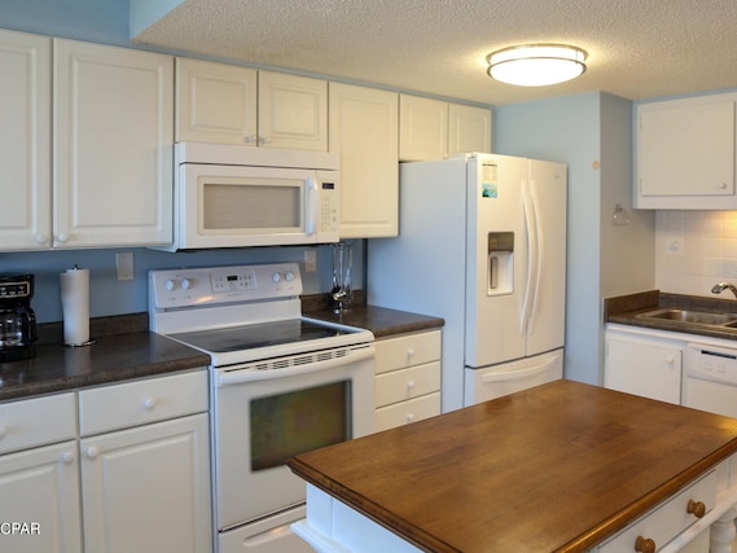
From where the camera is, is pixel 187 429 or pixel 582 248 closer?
pixel 187 429

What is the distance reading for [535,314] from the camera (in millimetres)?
3385

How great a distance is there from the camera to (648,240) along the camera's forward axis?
389 centimetres

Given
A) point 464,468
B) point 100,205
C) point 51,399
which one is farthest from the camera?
point 100,205

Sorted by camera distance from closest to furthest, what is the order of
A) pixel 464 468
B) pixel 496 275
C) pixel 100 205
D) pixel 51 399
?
pixel 464 468, pixel 51 399, pixel 100 205, pixel 496 275

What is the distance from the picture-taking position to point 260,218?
9.12ft

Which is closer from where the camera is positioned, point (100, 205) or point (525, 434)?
point (525, 434)

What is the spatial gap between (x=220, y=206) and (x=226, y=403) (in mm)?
807

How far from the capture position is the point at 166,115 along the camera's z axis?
259 centimetres

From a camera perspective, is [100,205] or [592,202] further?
[592,202]

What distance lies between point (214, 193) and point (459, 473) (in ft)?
5.41

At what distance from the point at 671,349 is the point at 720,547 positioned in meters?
1.66

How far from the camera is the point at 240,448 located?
2.43 metres

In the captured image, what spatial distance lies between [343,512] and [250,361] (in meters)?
1.13

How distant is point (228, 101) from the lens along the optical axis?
2.75 m

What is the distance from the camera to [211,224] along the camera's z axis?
2.63 meters

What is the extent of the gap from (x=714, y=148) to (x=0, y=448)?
11.4ft

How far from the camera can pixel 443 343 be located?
325 centimetres

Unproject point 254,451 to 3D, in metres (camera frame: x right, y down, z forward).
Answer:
(-0.44, 0.67, 2.47)

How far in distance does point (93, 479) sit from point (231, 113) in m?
1.54

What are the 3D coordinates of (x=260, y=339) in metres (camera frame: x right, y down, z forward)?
(-0.45, 0.26, 2.67)

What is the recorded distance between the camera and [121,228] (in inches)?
99.0

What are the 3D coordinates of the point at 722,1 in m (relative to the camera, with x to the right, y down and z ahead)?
(1.14, -0.89, 2.10)
